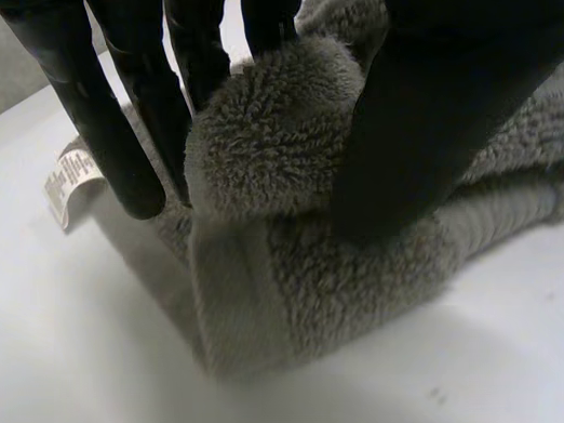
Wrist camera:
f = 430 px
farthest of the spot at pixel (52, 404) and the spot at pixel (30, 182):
The spot at pixel (30, 182)
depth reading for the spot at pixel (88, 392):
167 mm
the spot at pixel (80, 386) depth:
169 mm
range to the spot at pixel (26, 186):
308 mm
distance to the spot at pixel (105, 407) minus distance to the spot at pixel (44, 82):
-401 mm
